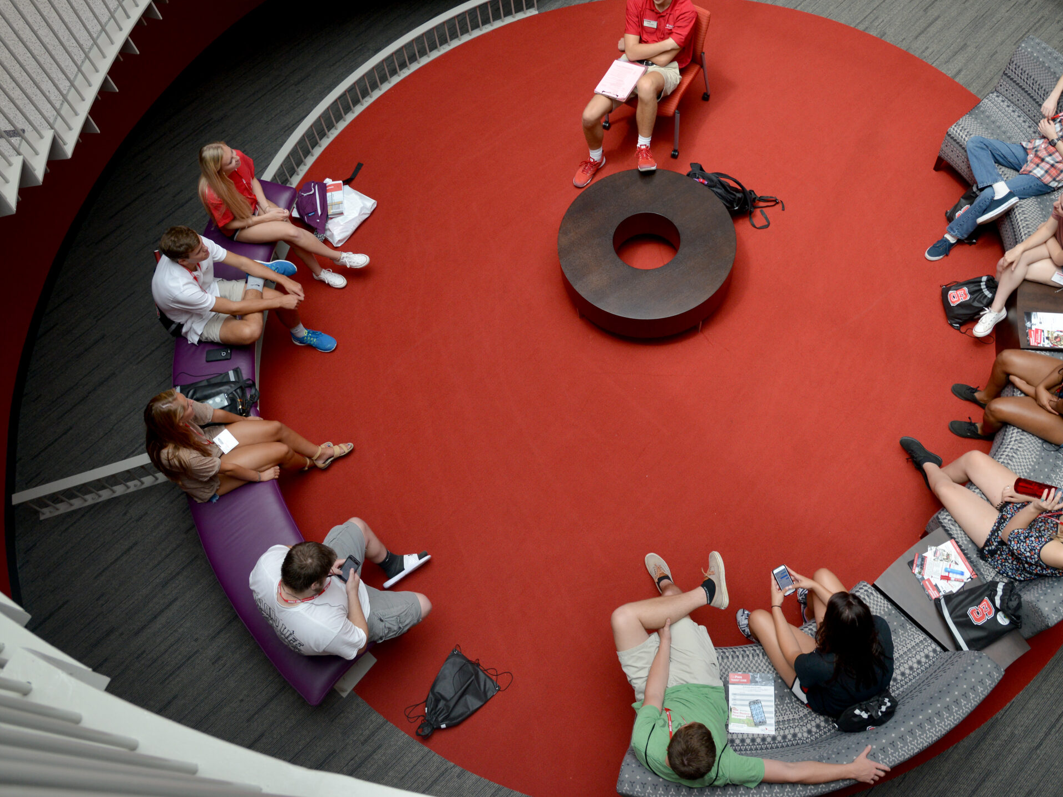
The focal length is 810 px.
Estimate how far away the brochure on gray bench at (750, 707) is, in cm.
455.5
